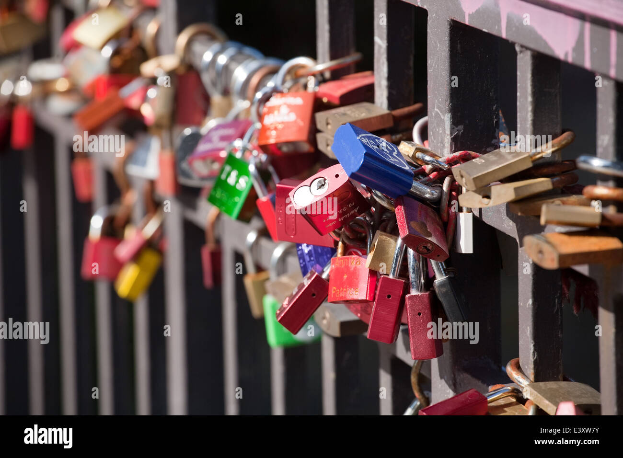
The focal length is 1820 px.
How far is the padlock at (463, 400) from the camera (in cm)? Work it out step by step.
Endpoints: (432, 404), (521, 396)
Actual span ≈ 5.5 cm
Span in pixels = sqrt((521 - 432)^2 + (404 - 396)^2) = 89 px
Depth = focal length * actual span / span in pixels = 1820 * 5.5 / 89 = 112.5 cm
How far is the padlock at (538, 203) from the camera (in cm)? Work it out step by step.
Endpoints: (511, 212), (584, 196)
Actual span ≈ 4.3 cm
Span in pixels = sqrt((584 - 511)^2 + (212 - 196)^2) = 75 px
Depth = focal length * actual span / span in pixels = 1820 * 4.3 / 75 = 104.3 cm
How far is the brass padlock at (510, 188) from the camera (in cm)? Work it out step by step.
Endpoints: (459, 202), (576, 176)
Actual span ≈ 7.1 cm
Span in pixels = sqrt((576 - 459)^2 + (202 - 176)^2) = 120 px
Depth = focal length * actual span / span in pixels = 1820 * 7.1 / 120 = 107.7 cm
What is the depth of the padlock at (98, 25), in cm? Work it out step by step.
Endpoints: (80, 44), (121, 9)
Actual span ≈ 5.4 cm
Span in pixels = sqrt((121 - 80)^2 + (44 - 9)^2) = 54 px
Depth = focal length * actual span / span in pixels = 1820 * 5.4 / 54 = 182.0 cm
